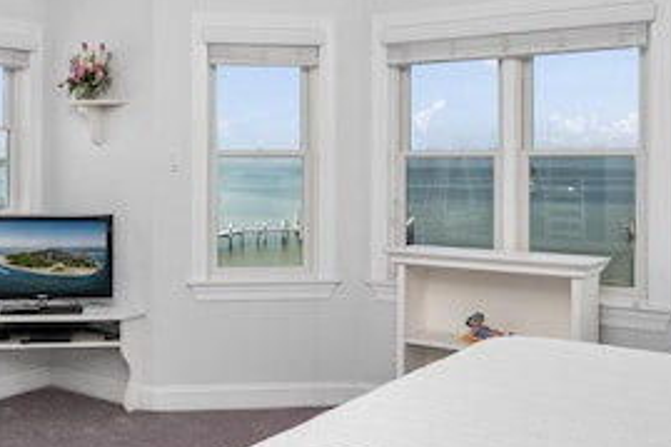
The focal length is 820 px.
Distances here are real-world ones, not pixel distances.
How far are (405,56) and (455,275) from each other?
44.6 inches

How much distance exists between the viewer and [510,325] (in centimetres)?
412

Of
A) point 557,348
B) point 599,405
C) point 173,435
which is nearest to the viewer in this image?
point 599,405

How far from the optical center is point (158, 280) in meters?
4.16

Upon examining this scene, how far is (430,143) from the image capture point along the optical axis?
438 cm

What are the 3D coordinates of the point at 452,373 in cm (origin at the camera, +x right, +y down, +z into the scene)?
(28, 37, 219)

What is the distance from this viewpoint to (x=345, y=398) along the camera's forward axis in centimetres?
444

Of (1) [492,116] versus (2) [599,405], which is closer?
(2) [599,405]

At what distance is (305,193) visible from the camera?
4457mm

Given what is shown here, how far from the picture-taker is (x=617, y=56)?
393 centimetres

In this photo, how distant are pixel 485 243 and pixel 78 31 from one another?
8.00 ft

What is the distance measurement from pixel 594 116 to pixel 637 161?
0.27 m

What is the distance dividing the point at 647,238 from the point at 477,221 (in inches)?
30.2

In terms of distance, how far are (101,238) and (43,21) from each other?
1.34 meters

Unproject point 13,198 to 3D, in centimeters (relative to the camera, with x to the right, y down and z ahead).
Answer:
(-183, -14, 444)

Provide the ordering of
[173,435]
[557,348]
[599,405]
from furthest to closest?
1. [173,435]
2. [557,348]
3. [599,405]

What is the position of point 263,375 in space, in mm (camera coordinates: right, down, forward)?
(-394, 785, 4354)

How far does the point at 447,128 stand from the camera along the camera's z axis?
14.2ft

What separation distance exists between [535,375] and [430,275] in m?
2.15

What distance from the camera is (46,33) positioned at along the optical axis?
443 cm

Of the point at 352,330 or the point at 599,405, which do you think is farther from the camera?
the point at 352,330

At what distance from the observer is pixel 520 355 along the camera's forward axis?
2.39 metres
